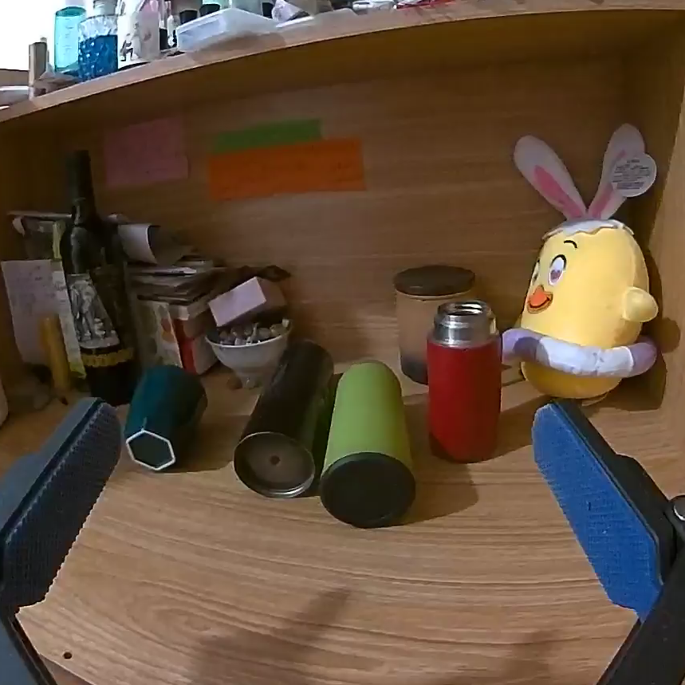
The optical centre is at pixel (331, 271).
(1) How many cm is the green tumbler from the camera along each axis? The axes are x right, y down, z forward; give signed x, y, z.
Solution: (2.7, 14.5, 31.2)
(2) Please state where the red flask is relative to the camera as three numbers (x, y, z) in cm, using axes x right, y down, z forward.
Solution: (10.4, 5.9, 36.0)
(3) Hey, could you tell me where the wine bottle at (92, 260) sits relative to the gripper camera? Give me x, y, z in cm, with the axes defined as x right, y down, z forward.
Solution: (-26.0, -1.0, 50.4)
